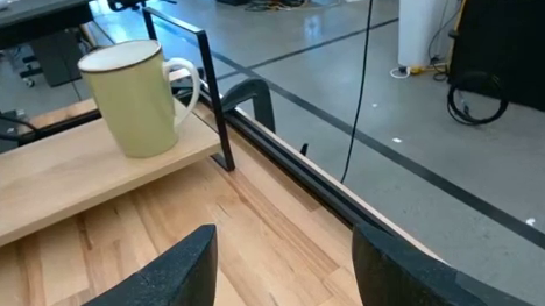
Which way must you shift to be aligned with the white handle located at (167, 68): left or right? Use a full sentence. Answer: The white handle located at (167, 68) lies to the gripper's left.
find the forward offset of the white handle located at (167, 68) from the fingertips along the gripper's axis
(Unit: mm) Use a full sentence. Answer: The approach depth from the fingertips to the white handle located at (167, 68) is about 350 mm.
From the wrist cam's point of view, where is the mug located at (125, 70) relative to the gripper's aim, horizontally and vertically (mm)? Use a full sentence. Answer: The end effector points straight at the mug located at (125, 70) after shifting 143 mm left and 18 mm up.
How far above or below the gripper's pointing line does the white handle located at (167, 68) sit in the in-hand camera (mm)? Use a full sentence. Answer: For the arm to point straight at the white handle located at (167, 68), its up/down shift in the gripper's own frame is 16 mm up.
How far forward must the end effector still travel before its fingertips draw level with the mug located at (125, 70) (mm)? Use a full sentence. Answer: Along where the gripper points, the separation between its tips and the mug located at (125, 70) is 304 mm.
